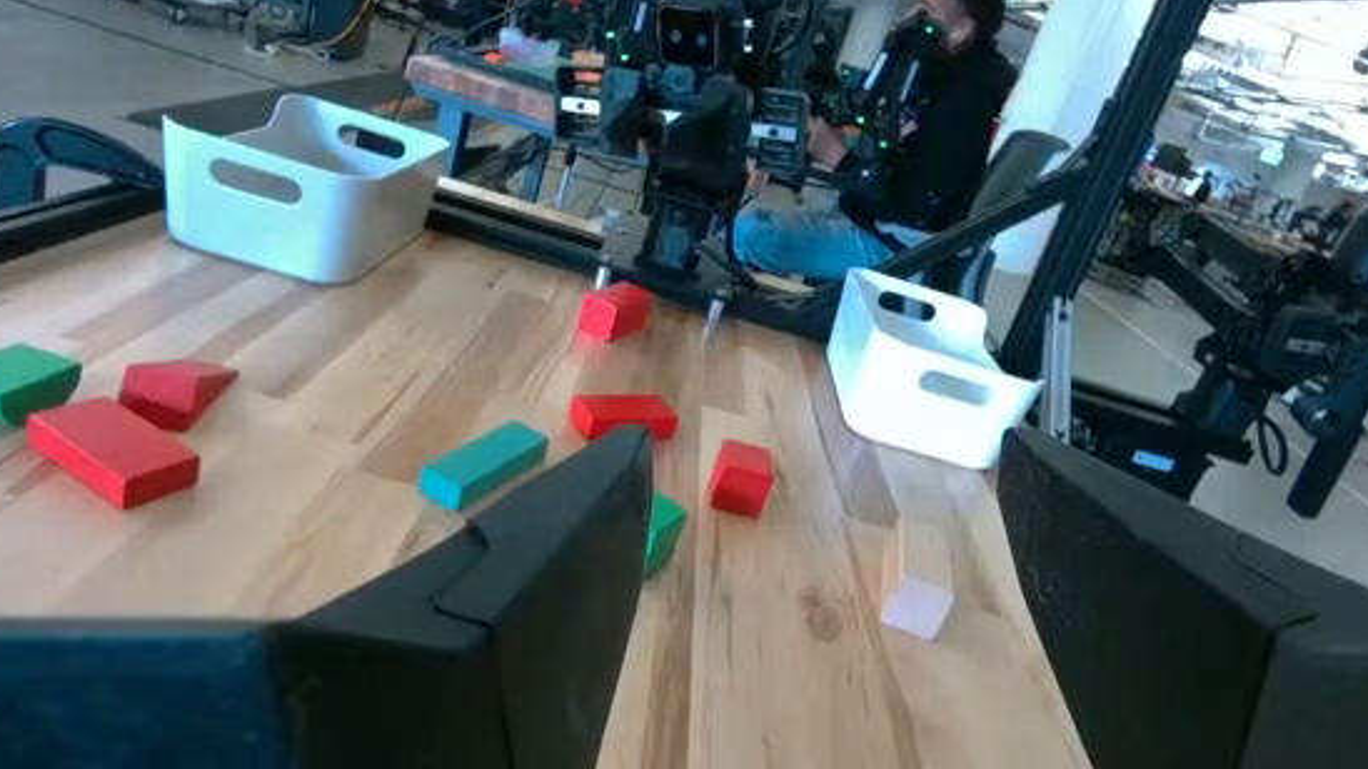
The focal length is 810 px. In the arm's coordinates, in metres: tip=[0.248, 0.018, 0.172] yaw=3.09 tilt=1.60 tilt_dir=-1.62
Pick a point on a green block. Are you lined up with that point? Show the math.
Green block: pixel (21, 380)
Going straight down, the gripper lands: below the image
Offset right in the image ~ -0.288 m
Offset up in the image ~ 0.216 m
Image right, in the arm's axes = (cos(yaw), sin(yaw)) = (cos(3.09), sin(3.09)) = (-0.999, 0.052)
Image up, in the arm's axes = (-sin(yaw), cos(yaw)) = (-0.052, -0.999)
Move = offset right * image right + offset up * image up = -0.288 * (-0.999, 0.052) + 0.216 * (-0.052, -0.999) = (0.276, -0.231) m
Target = tip + move = (0.248, 0.018) + (0.276, -0.231) = (0.524, -0.213) m
Length of the move = sqrt(0.276**2 + (-0.231)**2) = 0.360 m
Lined up (within 0.02 m)? 0.360 >= 0.02, so no
